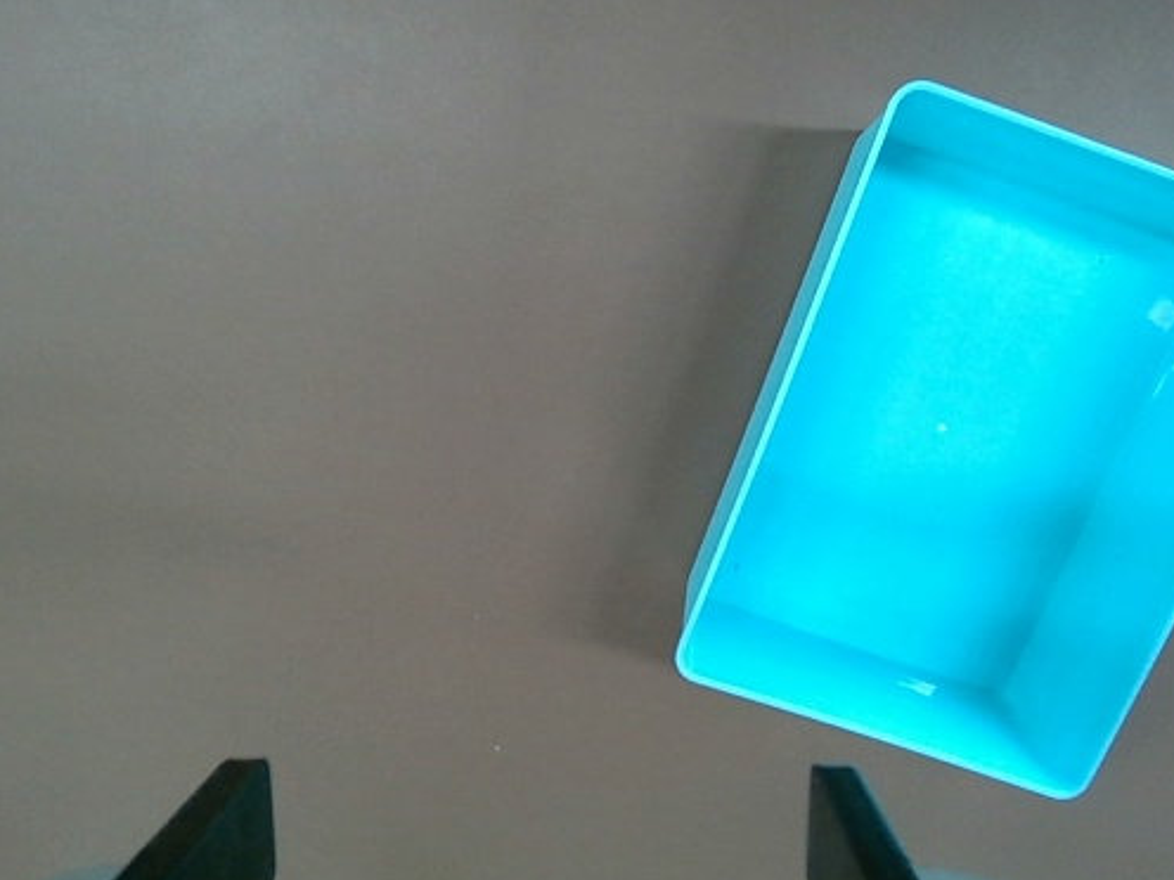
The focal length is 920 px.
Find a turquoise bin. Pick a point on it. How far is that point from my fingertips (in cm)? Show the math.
Where the fingertips would meet: at (548, 786), depth ≈ 16.4 cm
Turquoise bin: at (1054, 341), depth ≈ 54.5 cm
Forward = object depth - fingertip depth = 54.5 - 16.4 = 38.1 cm
Right of the fingertips ≈ 27.7 cm
Down from the fingertips ≈ -12.7 cm
Total distance = √(forward² + right² + down²) = √(38.1² + 27.7² + (-12.7)²) = 48.8 cm
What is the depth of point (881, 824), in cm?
12.8
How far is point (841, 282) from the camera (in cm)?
54.2
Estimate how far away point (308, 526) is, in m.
0.591
